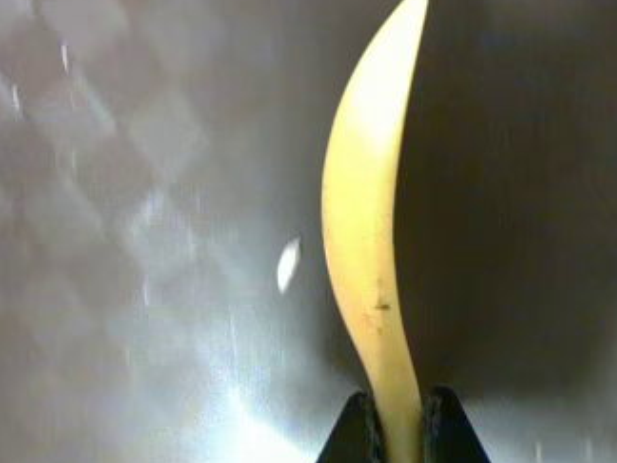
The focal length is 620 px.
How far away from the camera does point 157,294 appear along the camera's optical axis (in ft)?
0.366

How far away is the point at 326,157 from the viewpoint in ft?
0.298

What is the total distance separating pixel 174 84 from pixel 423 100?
1.63 inches

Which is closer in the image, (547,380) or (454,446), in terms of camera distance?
(454,446)

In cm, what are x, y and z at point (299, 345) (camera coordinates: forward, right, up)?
(10.7, -0.1, -1.9)

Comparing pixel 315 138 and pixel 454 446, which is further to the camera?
pixel 315 138

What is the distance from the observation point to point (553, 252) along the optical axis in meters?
0.094

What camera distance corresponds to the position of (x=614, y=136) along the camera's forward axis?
90mm

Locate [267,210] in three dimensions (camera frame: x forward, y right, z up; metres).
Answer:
(0.105, -0.006, 0.004)

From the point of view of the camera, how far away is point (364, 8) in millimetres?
96

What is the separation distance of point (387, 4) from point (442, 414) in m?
0.062

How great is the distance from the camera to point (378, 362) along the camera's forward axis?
0.087m

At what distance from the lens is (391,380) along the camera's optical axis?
3.42 inches

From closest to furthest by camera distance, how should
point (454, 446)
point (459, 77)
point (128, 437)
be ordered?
point (454, 446)
point (459, 77)
point (128, 437)

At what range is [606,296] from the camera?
0.093 meters

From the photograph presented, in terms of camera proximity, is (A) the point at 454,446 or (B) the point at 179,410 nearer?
(A) the point at 454,446

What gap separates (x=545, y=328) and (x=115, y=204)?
2.97 inches

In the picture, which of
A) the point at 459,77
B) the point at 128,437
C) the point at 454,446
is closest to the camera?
the point at 454,446

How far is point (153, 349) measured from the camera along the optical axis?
113mm

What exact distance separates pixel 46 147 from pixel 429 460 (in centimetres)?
8.2

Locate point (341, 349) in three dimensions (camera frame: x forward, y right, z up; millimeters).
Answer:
(105, 6, -20)

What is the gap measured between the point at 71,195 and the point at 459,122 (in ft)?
0.223
